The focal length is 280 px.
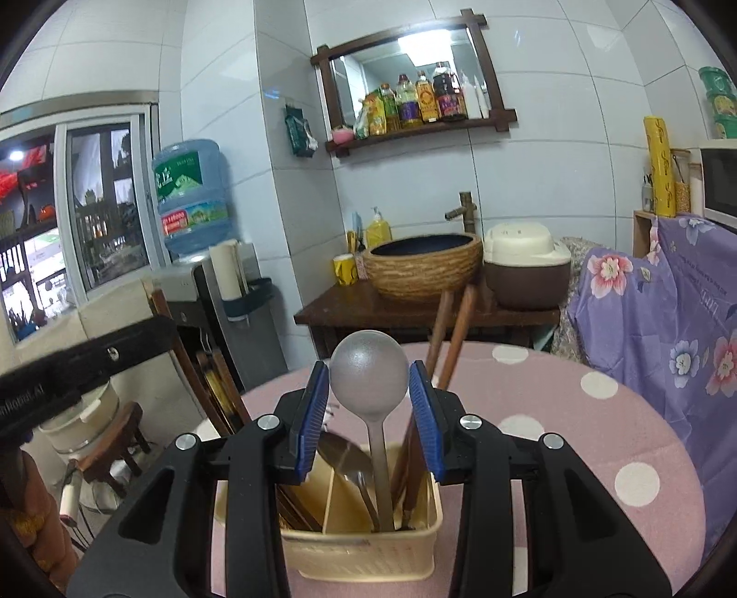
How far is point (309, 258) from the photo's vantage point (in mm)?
1005

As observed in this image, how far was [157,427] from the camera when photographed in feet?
2.600

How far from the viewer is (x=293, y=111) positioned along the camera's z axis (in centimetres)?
85.7

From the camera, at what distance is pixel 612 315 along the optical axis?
49.1 cm

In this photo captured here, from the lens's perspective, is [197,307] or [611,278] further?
[197,307]

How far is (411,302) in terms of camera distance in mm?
813

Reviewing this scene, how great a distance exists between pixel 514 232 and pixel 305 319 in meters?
0.667

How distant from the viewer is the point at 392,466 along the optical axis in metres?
0.175

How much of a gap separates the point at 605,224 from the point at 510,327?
70.0 centimetres

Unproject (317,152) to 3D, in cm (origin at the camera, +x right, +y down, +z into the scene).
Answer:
(-21.1, -59.7, 104.4)

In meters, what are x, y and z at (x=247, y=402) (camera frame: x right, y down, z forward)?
(-0.234, 0.204, 0.484)

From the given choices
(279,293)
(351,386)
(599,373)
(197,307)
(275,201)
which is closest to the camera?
(351,386)

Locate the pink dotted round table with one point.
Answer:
[576, 442]

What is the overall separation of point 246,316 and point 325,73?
1076 mm

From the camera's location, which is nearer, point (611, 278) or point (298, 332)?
point (611, 278)

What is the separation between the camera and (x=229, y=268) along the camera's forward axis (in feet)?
2.468

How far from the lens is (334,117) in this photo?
1.040 m

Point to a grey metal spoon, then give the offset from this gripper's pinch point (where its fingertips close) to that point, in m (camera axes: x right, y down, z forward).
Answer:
(370, 375), offset (-0.001, -0.002, -0.007)

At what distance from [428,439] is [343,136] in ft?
3.757
